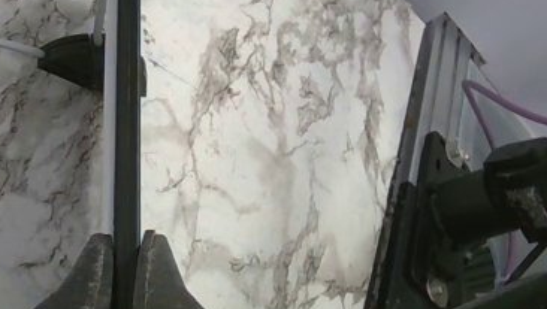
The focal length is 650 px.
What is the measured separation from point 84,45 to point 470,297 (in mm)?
434

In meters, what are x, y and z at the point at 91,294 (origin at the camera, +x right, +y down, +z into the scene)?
(-0.029, 0.022, 0.099)

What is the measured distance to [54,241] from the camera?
334mm

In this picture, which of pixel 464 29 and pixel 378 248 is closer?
pixel 378 248

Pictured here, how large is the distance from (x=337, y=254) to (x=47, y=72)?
0.268m

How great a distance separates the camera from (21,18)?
371 mm

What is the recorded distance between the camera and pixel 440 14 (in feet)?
2.802

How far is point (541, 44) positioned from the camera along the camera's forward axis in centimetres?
85.9

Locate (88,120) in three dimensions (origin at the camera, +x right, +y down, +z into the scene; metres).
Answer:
(-0.113, -0.021, 0.382)

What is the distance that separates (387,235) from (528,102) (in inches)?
17.24

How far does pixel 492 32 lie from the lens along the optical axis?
860 mm

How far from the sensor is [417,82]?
0.736m

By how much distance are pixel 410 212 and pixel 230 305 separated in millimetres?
240

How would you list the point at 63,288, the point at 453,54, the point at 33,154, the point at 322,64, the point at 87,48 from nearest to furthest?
1. the point at 63,288
2. the point at 33,154
3. the point at 87,48
4. the point at 322,64
5. the point at 453,54

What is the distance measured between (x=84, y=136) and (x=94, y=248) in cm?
26.4

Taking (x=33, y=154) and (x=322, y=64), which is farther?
(x=322, y=64)

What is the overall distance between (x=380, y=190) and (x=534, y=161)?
12.3cm

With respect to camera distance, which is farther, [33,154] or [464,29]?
[464,29]

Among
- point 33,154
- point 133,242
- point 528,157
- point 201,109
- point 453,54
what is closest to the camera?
point 133,242

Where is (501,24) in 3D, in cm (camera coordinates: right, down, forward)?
(27.3, -15.9, 85.0)

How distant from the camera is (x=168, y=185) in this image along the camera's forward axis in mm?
411

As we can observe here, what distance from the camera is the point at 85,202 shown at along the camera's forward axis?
359mm

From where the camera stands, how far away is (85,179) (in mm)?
365
